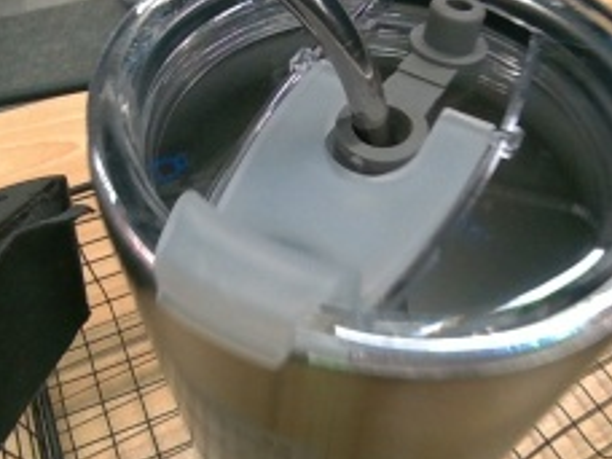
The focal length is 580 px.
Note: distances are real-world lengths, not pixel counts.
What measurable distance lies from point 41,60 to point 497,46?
1.404 meters

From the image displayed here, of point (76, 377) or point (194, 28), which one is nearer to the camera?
point (194, 28)

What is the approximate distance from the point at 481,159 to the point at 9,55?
1.471 m

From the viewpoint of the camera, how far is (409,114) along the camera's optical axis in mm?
85

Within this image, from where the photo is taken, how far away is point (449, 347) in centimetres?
6.1

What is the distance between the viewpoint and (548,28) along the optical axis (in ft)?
0.319

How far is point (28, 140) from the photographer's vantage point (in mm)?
304

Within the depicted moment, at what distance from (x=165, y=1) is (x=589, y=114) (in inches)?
2.78

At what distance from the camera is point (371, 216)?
7.6 centimetres

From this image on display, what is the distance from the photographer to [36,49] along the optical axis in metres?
1.328

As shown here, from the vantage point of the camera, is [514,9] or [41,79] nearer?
[514,9]

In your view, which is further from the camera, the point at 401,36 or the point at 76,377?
the point at 76,377

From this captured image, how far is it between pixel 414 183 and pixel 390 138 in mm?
12

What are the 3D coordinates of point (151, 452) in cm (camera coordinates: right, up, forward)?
(-5.5, -7.9, 21.2)

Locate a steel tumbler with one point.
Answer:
[390, 328]

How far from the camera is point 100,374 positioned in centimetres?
23.0

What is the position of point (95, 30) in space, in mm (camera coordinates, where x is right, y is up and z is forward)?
(-497, 470, 1374)

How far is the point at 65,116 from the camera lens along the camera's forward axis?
0.314 meters
